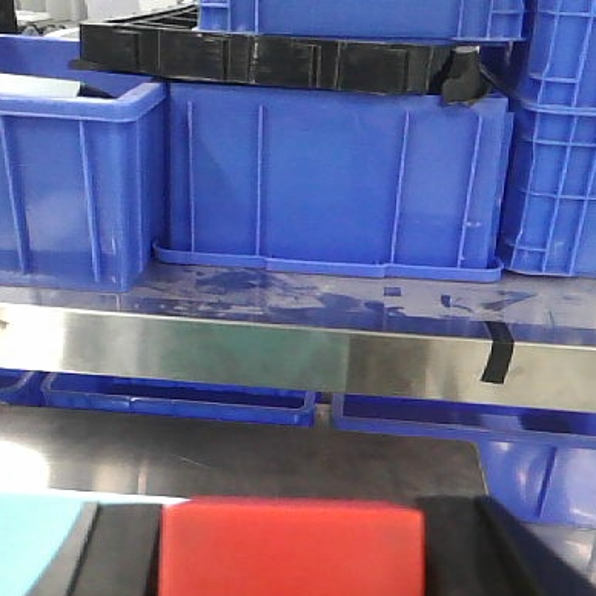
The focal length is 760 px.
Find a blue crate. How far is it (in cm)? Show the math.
Position in the image: (292, 180)
Edge pixels: (169, 175), (501, 188)
Size in the image = √((501 − 169)² + (188 − 175)²) = 332 px
True size ≈ 32.2 cm
Distance from the camera = focal length × true size / size in the image = 760 × 32.2 / 332 = 73.7 cm
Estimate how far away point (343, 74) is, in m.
0.69
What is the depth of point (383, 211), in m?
0.74
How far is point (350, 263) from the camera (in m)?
0.76
